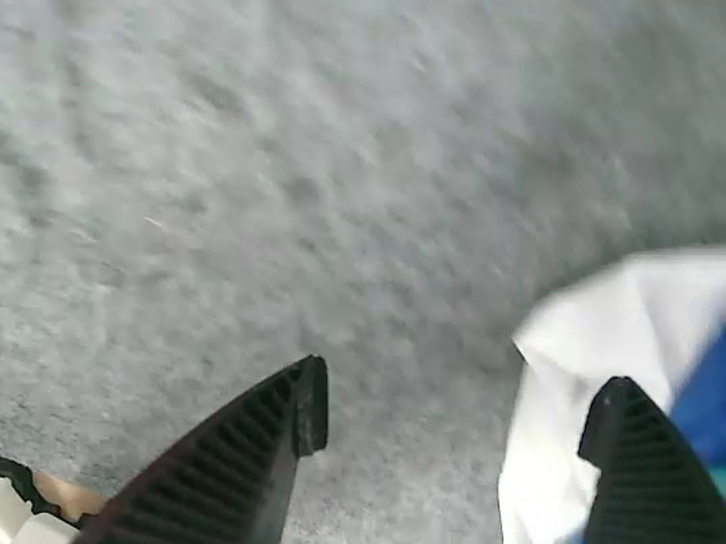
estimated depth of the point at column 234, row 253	18.8 cm
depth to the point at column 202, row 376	21.4 cm
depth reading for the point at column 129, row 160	17.7 cm
